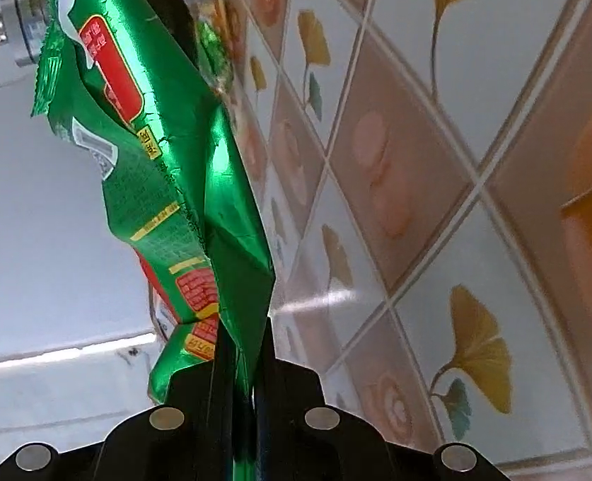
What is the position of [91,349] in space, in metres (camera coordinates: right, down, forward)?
(-1.036, 0.565, 2.034)

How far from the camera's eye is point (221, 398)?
91mm

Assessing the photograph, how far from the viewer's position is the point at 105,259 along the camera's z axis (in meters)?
2.039

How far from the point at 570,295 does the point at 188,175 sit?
0.418 ft

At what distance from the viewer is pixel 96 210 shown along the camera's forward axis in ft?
6.875

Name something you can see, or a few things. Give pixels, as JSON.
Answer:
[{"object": "green snack bag", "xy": [158, 159]}]

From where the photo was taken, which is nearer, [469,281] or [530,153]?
[530,153]

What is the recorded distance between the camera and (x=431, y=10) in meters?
0.161

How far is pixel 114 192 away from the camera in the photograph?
0.142 m

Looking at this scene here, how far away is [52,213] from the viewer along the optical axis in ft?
6.634

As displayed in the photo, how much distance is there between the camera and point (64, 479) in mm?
62

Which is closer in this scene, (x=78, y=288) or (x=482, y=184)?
(x=482, y=184)

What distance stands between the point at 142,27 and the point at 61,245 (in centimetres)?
221.0

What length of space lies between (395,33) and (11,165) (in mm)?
2447

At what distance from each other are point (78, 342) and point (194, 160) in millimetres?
2130

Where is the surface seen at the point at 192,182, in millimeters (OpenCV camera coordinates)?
(-25, -14, 105)

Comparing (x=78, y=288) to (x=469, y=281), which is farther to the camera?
(x=78, y=288)

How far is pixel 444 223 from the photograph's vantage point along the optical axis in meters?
0.193
